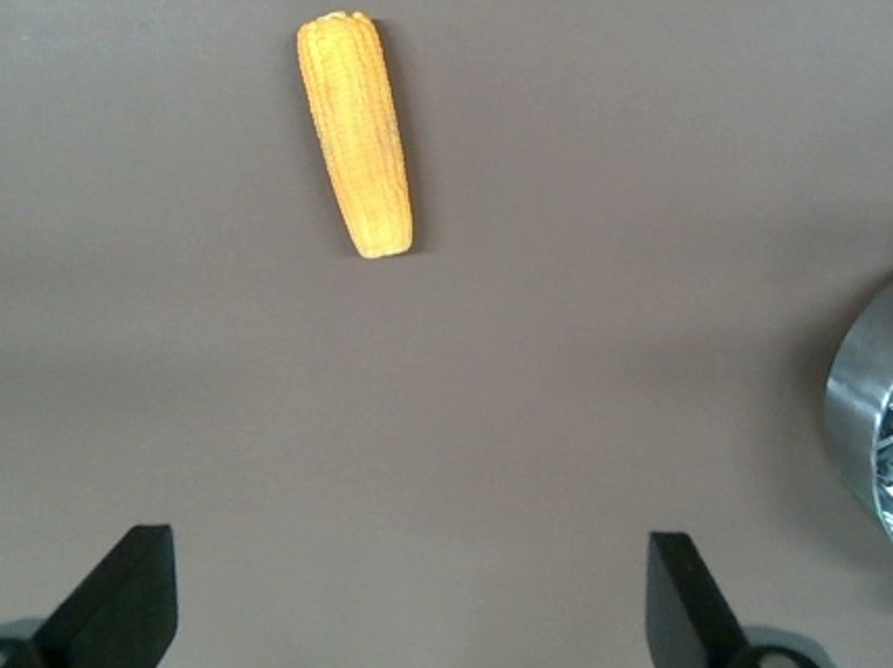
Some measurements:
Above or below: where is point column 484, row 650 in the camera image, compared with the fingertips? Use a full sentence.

Point column 484, row 650 appears below the fingertips in the camera image.

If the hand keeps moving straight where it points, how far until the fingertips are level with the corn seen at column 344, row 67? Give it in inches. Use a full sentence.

Counting only the direction the gripper points, the corn seen at column 344, row 67 is ahead of the jaw tips by 13.4 in.

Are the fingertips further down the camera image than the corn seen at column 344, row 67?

Yes.

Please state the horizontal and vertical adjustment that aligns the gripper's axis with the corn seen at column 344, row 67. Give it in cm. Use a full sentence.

Aligning the claw with the corn seen at column 344, row 67 in gripper coordinates takes 6.3 cm to the left and 13.6 cm up.

